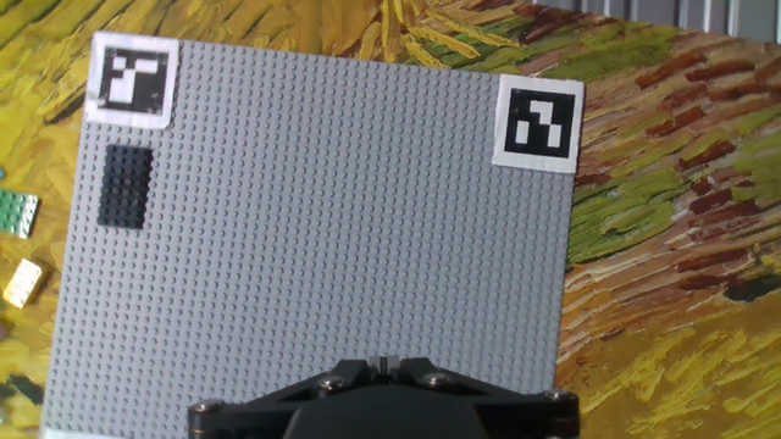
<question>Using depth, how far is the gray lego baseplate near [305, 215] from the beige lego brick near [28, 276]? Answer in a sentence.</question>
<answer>The direct distance between the gray lego baseplate near [305, 215] and the beige lego brick near [28, 276] works out to 21.1 centimetres.</answer>
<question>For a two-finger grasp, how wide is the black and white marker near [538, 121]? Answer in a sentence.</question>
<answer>The span of the black and white marker near [538, 121] from edge to edge is 6.5 centimetres.</answer>
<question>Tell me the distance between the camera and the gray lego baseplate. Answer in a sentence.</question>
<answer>The distance between the lens and the gray lego baseplate is 42.4 centimetres.</answer>
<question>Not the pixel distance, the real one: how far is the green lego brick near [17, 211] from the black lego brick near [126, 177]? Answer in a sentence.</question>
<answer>The estimated distance from the black lego brick near [126, 177] to the green lego brick near [17, 211] is 8.7 centimetres.</answer>
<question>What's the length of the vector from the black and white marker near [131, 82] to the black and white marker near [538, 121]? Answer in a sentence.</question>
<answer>A straight line from the black and white marker near [131, 82] to the black and white marker near [538, 121] would be 31.5 centimetres long.</answer>
